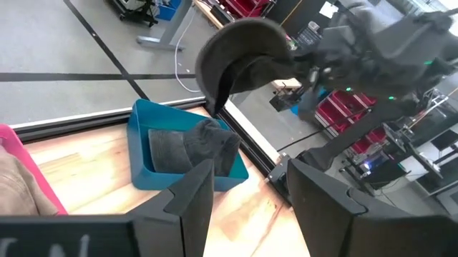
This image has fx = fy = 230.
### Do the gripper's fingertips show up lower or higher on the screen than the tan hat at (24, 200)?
higher

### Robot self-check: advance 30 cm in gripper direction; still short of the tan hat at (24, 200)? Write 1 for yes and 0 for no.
0

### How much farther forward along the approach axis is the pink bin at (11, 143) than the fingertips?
17.6 cm

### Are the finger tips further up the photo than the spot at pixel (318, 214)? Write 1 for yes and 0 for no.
1

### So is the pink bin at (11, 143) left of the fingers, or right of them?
left

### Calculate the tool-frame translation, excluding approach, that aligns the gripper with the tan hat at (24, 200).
23.3 cm to the left / 10.1 cm down

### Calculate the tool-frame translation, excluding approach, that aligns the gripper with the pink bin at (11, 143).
29.5 cm to the left / 6.2 cm down

